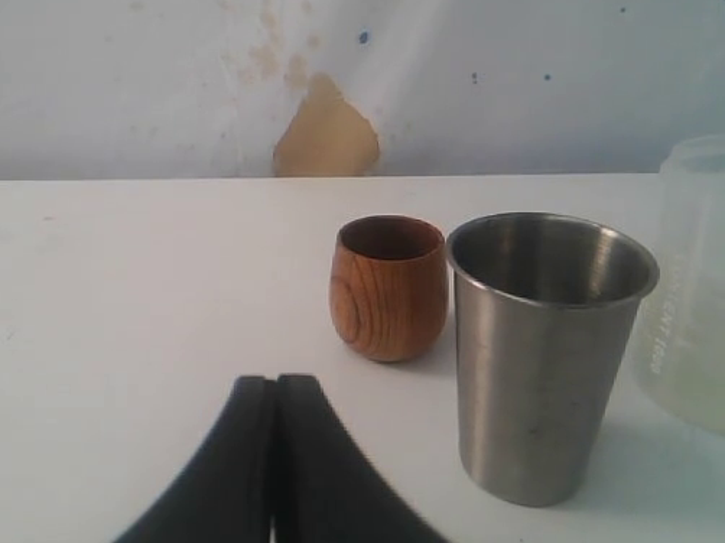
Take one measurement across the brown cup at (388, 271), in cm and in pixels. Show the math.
Actual span ≈ 9.1 cm
Edge pixels: (388, 215), (388, 361)
Apparent span = 361 - 215 = 146 px
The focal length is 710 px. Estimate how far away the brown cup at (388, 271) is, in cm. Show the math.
Depth = focal length * actual span / apparent span = 710 * 9.1 / 146 = 44.3 cm
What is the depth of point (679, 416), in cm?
39.8
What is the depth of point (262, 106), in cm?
72.4
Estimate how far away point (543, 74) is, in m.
0.698
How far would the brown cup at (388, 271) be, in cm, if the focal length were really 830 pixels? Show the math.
Depth = focal length * actual span / apparent span = 830 * 9.1 / 146 = 51.7 cm
